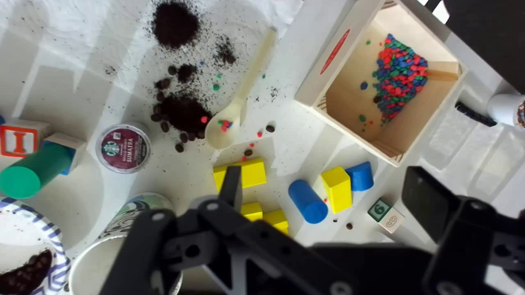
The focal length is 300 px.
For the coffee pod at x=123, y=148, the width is 1.9 inches.
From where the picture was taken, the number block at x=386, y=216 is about 15.7 inches away.
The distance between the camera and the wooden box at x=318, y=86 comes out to 12.2 inches.
